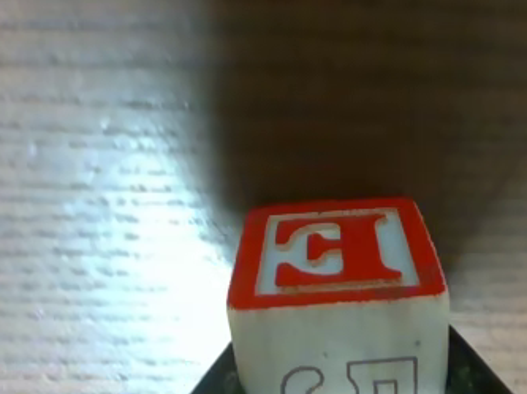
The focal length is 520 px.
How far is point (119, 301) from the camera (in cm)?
10.2
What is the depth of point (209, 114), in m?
0.087
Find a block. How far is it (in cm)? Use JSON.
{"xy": [339, 298], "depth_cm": 7.1}
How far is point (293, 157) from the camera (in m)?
0.090
